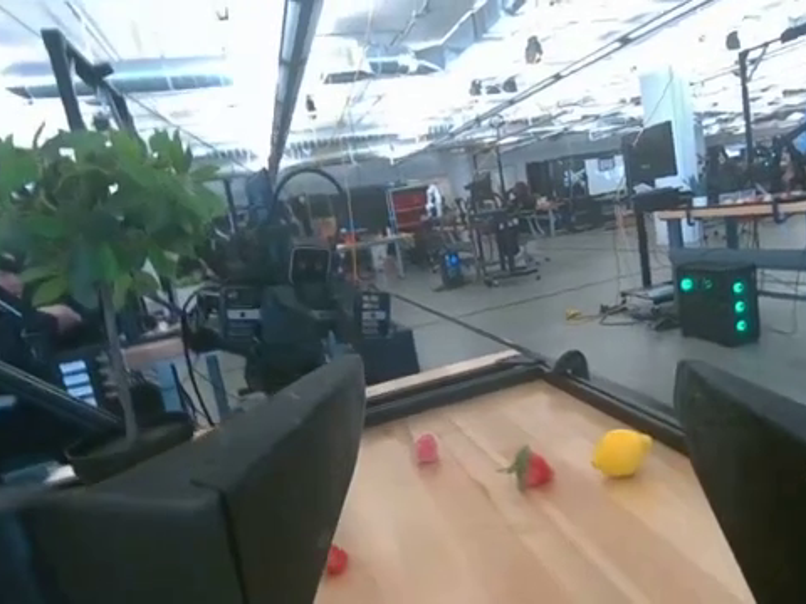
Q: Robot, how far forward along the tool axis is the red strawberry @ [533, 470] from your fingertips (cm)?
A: 34.0 centimeters
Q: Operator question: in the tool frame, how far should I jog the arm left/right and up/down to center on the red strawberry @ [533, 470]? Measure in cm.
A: 4.4 centimeters right, 28.2 centimeters down
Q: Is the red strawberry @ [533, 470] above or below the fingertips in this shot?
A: below
